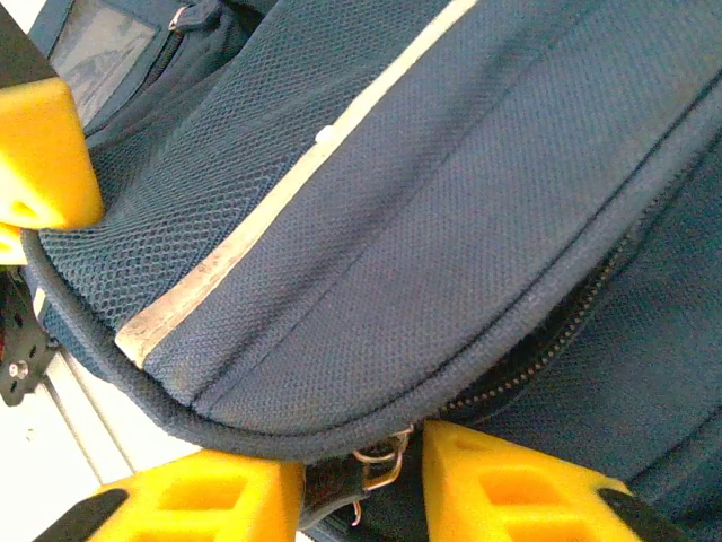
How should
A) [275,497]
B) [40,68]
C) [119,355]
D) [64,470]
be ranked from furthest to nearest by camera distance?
[64,470]
[40,68]
[119,355]
[275,497]

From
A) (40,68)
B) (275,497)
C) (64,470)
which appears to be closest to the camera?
(275,497)

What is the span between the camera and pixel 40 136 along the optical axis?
0.337 feet

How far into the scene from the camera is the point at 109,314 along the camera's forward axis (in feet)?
0.299

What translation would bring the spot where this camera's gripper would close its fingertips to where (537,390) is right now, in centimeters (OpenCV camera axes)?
(4.2, -0.8, 1.3)

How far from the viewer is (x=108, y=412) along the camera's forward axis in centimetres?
30.0

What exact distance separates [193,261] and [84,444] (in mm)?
298

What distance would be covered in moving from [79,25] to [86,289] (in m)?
0.393

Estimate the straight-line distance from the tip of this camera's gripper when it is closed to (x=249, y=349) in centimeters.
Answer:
3.5

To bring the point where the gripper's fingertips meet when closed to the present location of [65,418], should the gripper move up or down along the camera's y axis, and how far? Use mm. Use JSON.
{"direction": "down", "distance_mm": 69}

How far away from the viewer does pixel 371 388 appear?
0.068 m

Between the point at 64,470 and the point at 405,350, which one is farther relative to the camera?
the point at 64,470

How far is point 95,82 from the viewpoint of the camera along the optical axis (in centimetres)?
35.1

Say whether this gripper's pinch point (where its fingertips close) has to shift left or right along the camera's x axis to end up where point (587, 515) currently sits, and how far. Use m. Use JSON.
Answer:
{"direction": "right", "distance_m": 0.029}

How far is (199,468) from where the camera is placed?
0.230 feet

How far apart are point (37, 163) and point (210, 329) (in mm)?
66

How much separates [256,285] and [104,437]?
0.959ft

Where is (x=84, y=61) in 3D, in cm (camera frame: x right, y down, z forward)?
(-22.9, -17.7, 36.3)

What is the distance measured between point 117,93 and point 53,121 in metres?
0.272

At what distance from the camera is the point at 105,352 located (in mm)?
87

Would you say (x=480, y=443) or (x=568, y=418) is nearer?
(x=480, y=443)

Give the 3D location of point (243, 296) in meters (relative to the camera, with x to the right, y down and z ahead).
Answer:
(-0.020, 0.004, 0.077)

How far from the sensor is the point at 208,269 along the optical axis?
0.279 feet

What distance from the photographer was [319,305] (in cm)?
7.6

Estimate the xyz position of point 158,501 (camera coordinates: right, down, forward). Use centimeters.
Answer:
(-2.8, 3.1, 6.1)
